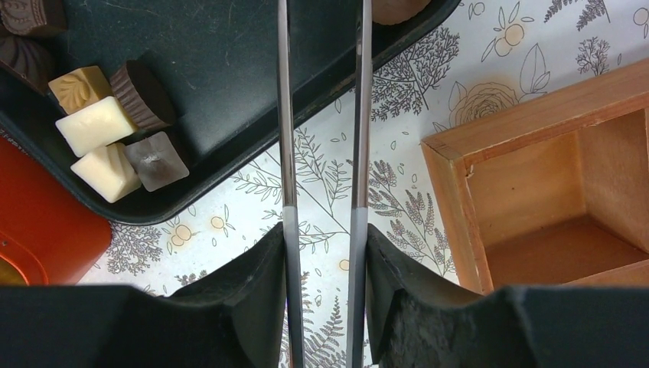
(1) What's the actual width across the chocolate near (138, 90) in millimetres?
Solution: roughly 23 millimeters
